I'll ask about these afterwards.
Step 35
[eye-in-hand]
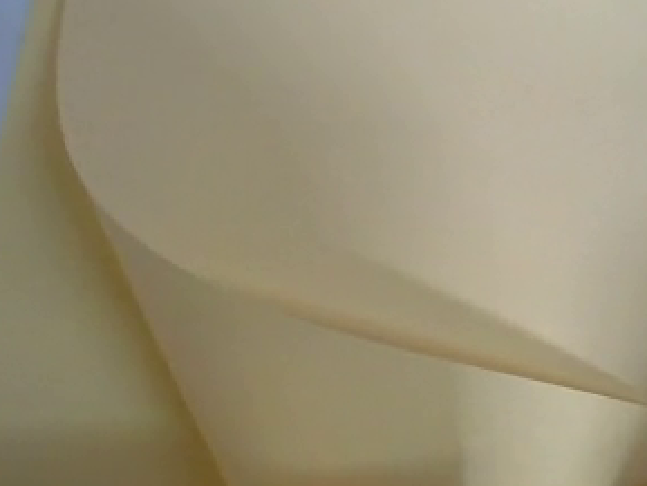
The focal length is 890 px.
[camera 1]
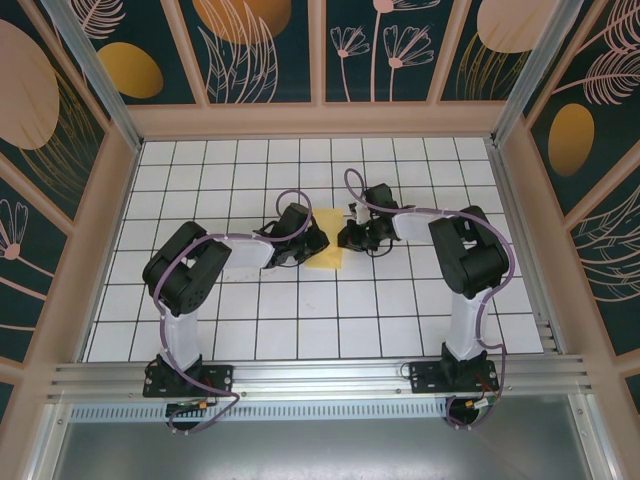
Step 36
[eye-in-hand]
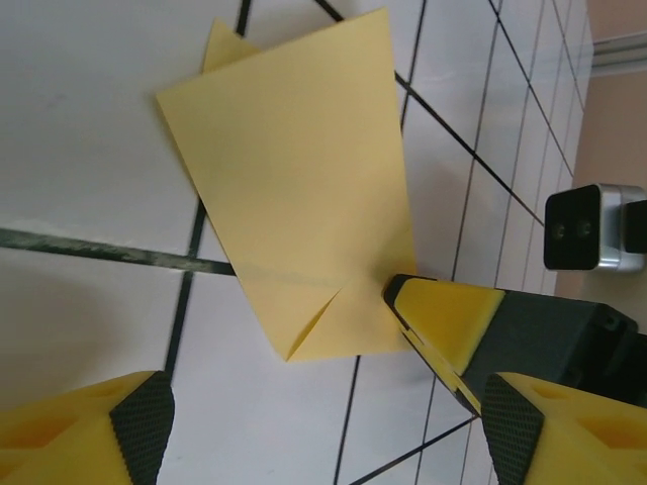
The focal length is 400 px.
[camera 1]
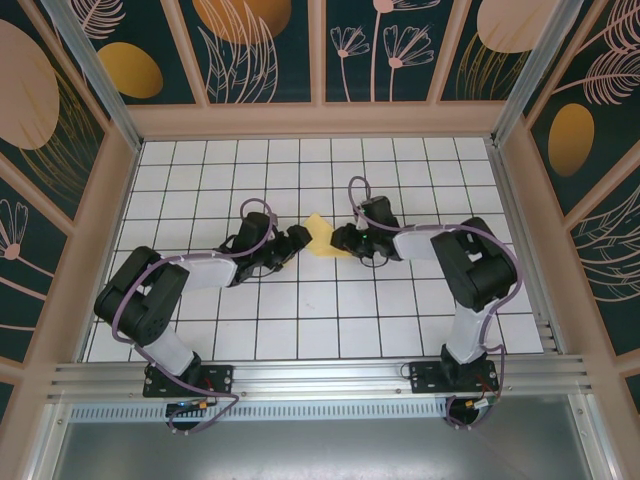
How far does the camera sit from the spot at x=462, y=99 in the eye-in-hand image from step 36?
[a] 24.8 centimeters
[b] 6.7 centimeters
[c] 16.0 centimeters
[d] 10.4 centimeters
[a] 24.8 centimeters
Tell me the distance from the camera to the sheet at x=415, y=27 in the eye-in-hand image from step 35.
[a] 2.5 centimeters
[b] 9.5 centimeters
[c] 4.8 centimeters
[b] 9.5 centimeters
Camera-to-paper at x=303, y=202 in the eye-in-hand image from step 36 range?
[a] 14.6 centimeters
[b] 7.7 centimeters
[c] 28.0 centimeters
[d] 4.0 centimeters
[a] 14.6 centimeters
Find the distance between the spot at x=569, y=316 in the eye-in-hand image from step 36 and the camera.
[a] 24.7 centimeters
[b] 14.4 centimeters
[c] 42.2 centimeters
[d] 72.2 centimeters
[b] 14.4 centimeters
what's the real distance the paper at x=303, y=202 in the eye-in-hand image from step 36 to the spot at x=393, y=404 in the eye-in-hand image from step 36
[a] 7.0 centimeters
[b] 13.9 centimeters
[b] 13.9 centimeters
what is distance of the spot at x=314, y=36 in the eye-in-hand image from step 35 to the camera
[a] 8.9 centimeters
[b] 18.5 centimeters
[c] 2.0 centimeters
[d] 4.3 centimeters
[a] 8.9 centimeters
